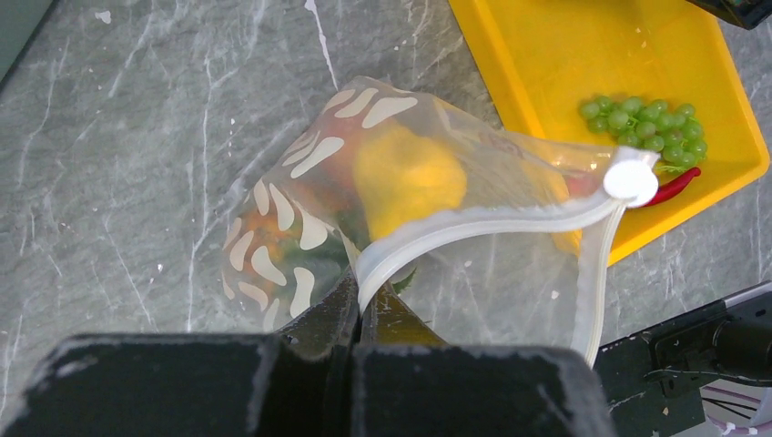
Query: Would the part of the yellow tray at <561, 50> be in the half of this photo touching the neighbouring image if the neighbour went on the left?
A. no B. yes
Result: A
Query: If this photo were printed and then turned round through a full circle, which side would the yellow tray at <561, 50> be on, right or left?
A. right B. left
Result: A
